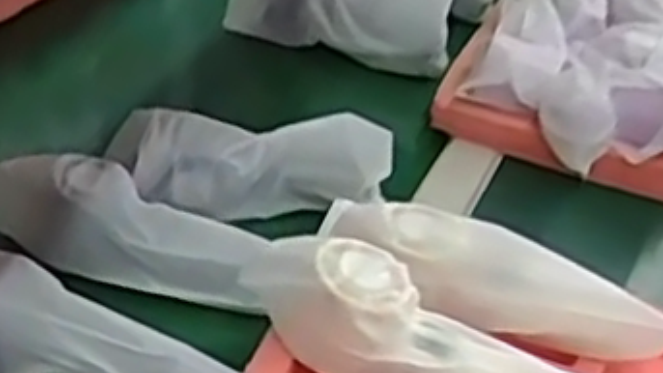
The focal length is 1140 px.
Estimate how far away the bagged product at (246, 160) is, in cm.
75.5
